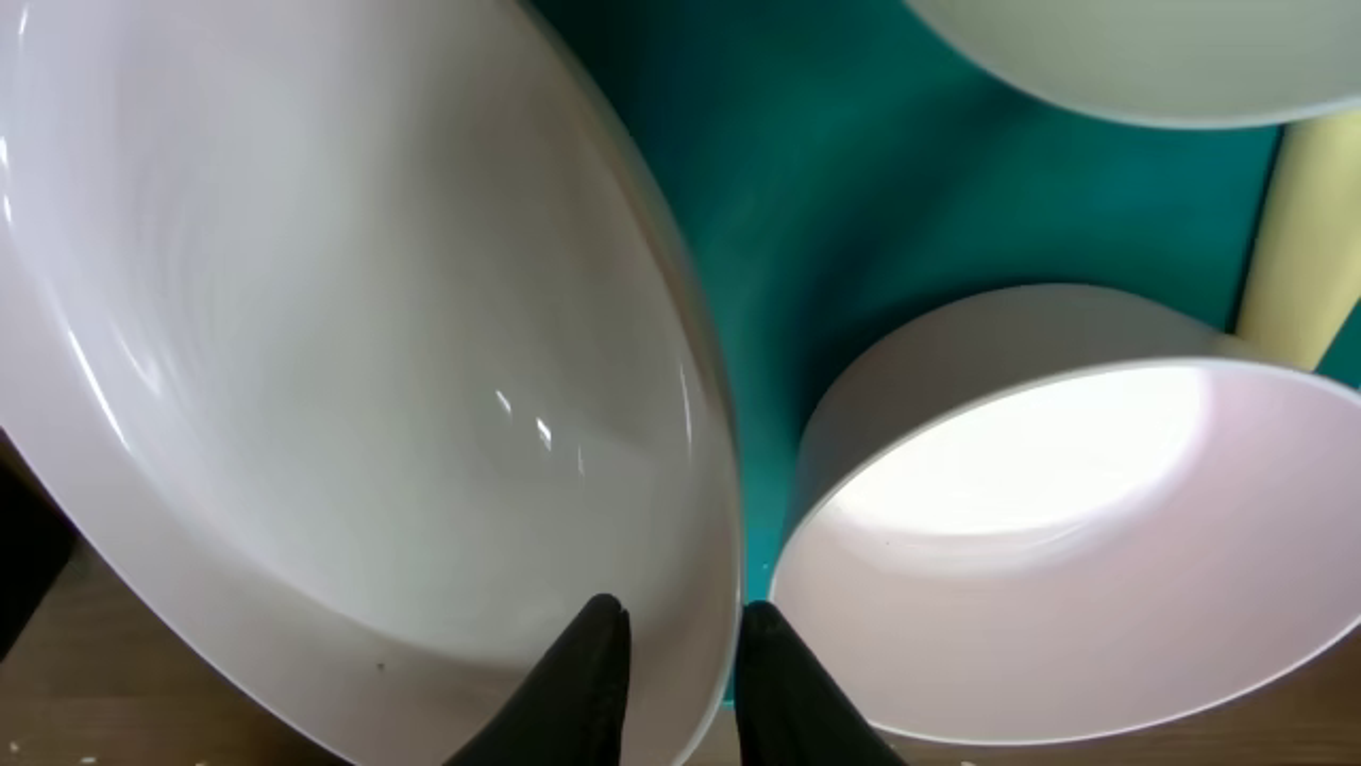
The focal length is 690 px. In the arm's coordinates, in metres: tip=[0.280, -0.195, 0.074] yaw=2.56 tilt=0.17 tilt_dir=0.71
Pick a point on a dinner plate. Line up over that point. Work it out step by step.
Dinner plate: pixel (366, 418)
Spot straight below the gripper: (697, 332)
Error right in the picture ≈ -0.062 m
Error up in the picture ≈ 0.001 m
Picture right, in the arm's axes = (cos(yaw), sin(yaw)) = (cos(2.56), sin(2.56)) = (-0.836, 0.549)
Picture up, in the arm's axes = (-sin(yaw), cos(yaw)) = (-0.549, -0.836)
Move = error right × picture right + error up × picture up = -0.062 × (-0.836, 0.549) + 0.001 × (-0.549, -0.836) = (0.051, -0.035) m
New position = tip + move = (0.280, -0.195) + (0.051, -0.035) = (0.331, -0.230) m
Distance to move = √(0.051² + (-0.035)²) = 0.062 m
Lined up already (within 0.02 m)? 0.062 ≥ 0.02, so no
